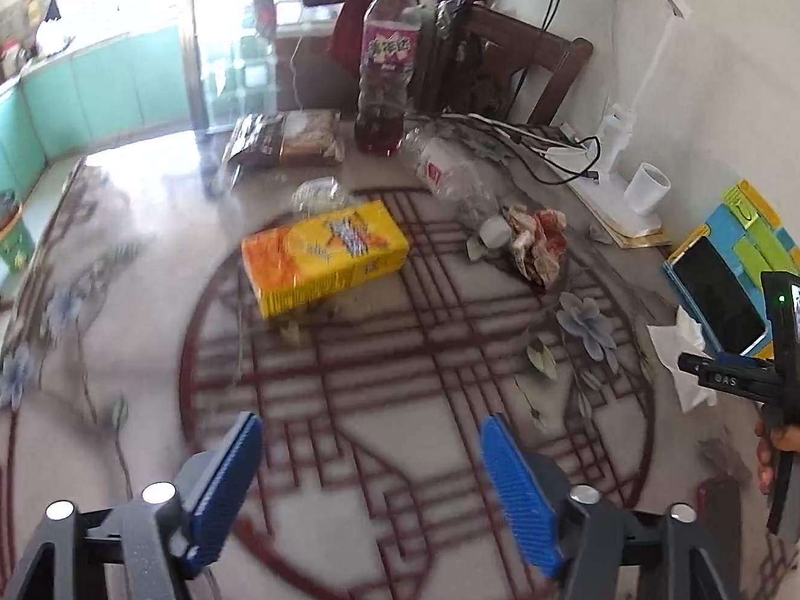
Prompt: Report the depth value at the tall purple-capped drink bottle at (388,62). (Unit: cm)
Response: Roughly 34 cm.

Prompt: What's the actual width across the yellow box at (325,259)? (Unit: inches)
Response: Roughly 3 in.

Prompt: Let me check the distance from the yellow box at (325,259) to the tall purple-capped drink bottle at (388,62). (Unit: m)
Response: Roughly 0.26 m.

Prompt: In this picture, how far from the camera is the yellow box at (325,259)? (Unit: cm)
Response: Roughly 29 cm.

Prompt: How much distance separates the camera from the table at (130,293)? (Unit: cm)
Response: Roughly 30 cm.

